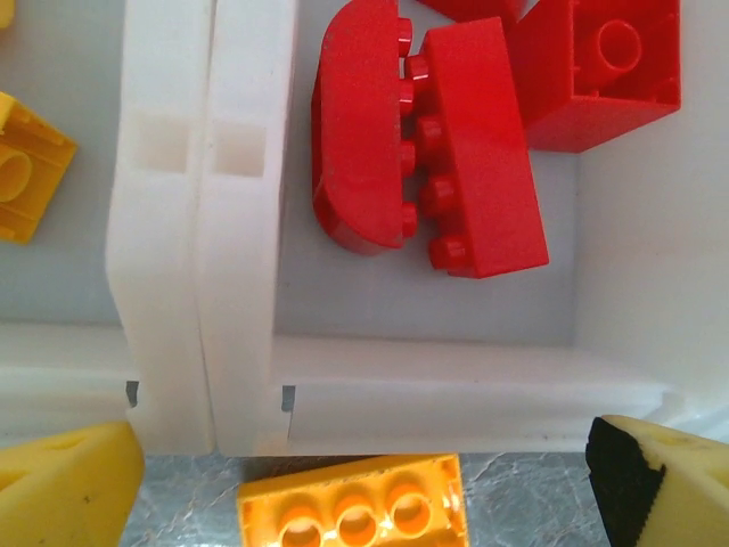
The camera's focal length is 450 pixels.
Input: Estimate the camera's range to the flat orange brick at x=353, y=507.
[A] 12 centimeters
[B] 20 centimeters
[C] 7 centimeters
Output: [A] 12 centimeters
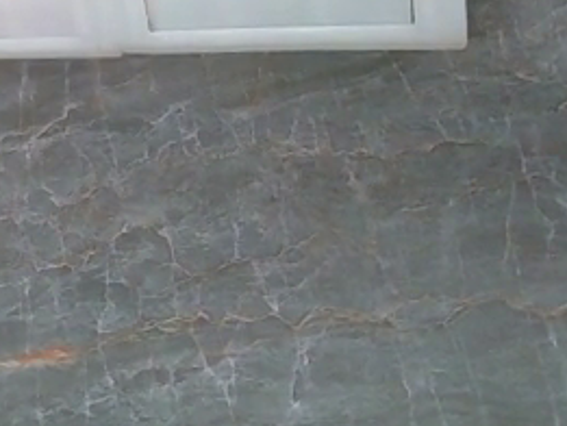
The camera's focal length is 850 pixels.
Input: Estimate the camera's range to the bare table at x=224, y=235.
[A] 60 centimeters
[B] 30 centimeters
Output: [B] 30 centimeters
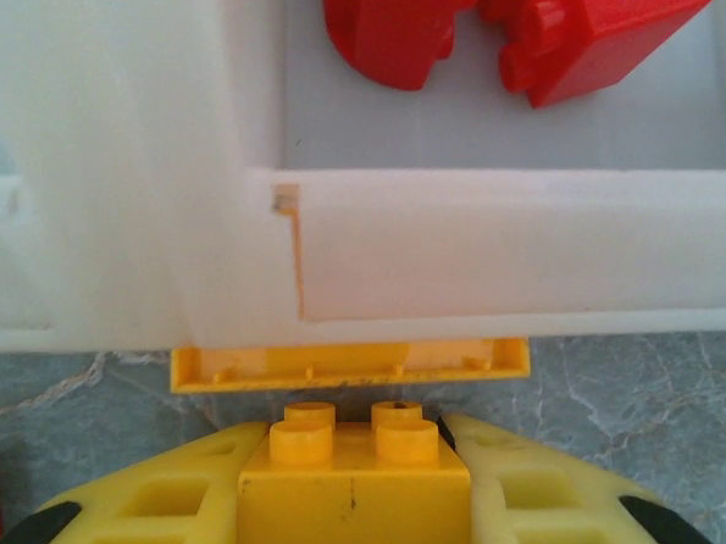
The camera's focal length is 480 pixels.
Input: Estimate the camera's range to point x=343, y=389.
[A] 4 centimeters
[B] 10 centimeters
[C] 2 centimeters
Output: [B] 10 centimeters
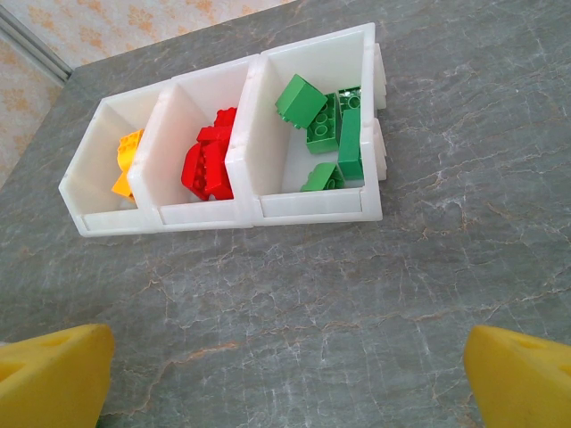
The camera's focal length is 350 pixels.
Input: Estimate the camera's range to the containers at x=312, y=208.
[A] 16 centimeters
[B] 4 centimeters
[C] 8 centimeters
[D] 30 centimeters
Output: [D] 30 centimeters
